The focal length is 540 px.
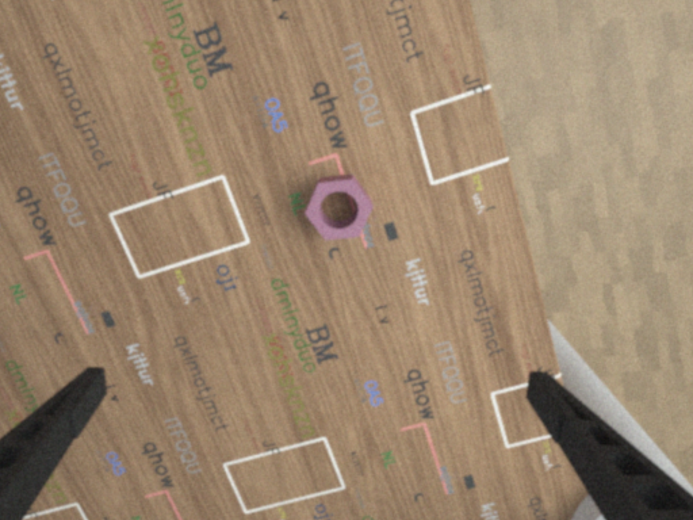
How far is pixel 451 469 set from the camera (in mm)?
366

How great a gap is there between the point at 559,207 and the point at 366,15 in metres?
0.798

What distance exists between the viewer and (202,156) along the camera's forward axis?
29.6 cm

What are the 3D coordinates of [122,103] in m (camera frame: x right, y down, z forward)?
(-0.123, -0.086, 0.286)

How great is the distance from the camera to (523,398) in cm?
34.9

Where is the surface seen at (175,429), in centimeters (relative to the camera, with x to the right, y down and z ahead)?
(-11.3, 11.1, 35.4)

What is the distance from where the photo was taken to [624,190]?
972mm

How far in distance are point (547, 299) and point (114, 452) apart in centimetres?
86.4

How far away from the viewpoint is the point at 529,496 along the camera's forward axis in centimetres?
37.4

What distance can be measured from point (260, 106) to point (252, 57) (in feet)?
0.084

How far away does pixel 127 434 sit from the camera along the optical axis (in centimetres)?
35.5

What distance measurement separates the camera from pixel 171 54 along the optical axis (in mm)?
278

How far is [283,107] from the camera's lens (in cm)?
28.8
